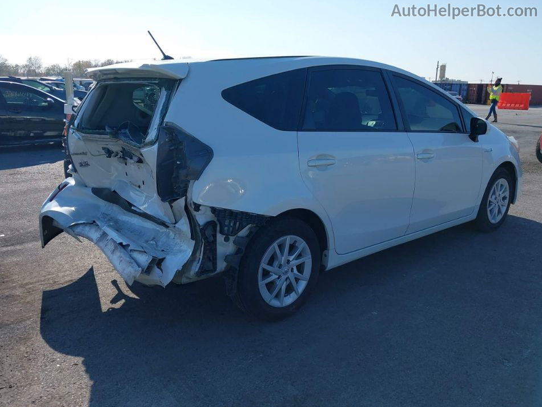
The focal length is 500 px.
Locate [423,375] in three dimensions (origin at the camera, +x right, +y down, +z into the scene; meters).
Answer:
(0.95, 1.07, 3.15)

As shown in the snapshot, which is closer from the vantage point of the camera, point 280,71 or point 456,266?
point 280,71

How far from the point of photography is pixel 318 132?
3.84m

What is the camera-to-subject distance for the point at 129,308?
13.2ft

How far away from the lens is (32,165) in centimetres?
1031

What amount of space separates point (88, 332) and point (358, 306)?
208 cm

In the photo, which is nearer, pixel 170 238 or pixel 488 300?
pixel 170 238

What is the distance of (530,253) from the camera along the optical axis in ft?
17.3

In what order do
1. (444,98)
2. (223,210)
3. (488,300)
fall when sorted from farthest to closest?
(444,98) → (488,300) → (223,210)

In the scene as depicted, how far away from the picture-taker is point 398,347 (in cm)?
347

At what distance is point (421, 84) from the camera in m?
4.85

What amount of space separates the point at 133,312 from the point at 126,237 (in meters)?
0.72

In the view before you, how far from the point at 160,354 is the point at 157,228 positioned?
2.80 feet

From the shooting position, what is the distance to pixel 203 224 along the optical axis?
10.8 ft

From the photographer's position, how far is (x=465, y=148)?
511 centimetres

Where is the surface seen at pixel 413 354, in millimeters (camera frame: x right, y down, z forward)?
(952, 1008, 3385)

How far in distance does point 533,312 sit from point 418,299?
86 centimetres

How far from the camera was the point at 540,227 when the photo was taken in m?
6.15

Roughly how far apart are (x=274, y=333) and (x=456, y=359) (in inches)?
48.5

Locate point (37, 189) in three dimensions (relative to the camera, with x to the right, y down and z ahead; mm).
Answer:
(-3720, -223, 7994)

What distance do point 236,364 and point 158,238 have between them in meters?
1.01

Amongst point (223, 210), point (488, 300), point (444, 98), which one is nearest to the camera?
point (223, 210)

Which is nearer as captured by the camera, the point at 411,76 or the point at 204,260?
the point at 204,260
